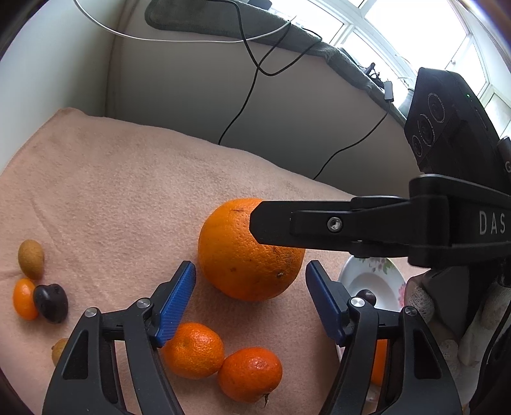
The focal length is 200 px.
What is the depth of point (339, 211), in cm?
6.2
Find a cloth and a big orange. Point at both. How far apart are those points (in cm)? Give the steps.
Cloth: at (116, 199), depth ~ 13.3 cm
Big orange: at (245, 270), depth ~ 10.7 cm
Offset in the image plane ~ 11.6 cm
Depth offset = 13.3 - 10.7 = 2.6 cm
Distance = sqrt(offset in the image plane**2 + depth offset**2) = sqrt(11.6**2 + 2.6**2) = 11.9 cm
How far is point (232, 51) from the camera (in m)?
0.232
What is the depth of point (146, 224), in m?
0.136
